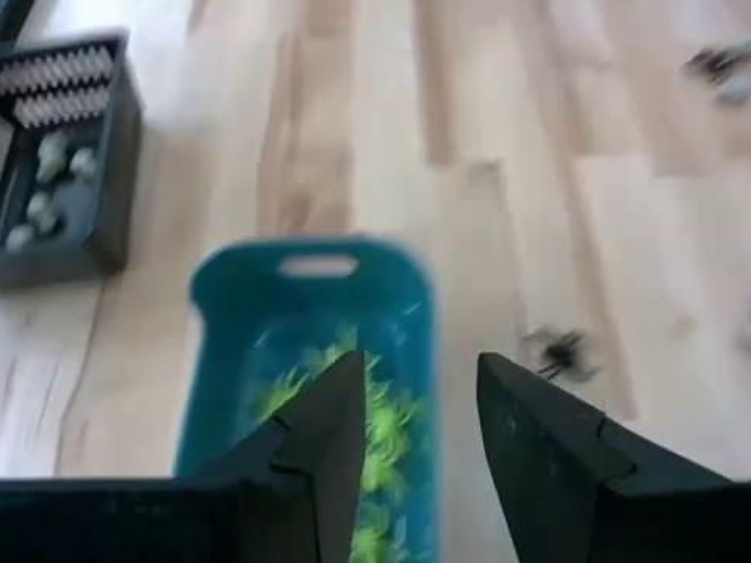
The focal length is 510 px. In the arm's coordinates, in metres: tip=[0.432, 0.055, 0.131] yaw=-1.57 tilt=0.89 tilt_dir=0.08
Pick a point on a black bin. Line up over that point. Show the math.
Black bin: at (105, 172)
Spot straight below the gripper: (430, 477)
Gap right in the image: about -0.160 m
Gap up in the image: about 0.146 m
Image right, in the arm's axes = (cos(yaw), sin(yaw)) = (cos(-1.57), sin(-1.57)) = (0.001, -1.000)
Image up, in the arm's axes = (-sin(yaw), cos(yaw)) = (1.000, 0.001)
Move = gap right * image right + gap up * image up = -0.160 * (0.001, -1.000) + 0.146 * (1.000, 0.001) = (0.146, 0.160) m
Target = tip + move = (0.432, 0.055) + (0.146, 0.160) = (0.578, 0.215) m
Length of the move = sqrt(0.146^2 + 0.160^2) = 0.217 m
Already lined up (within 0.02 m)? 0.217 >= 0.02, so no
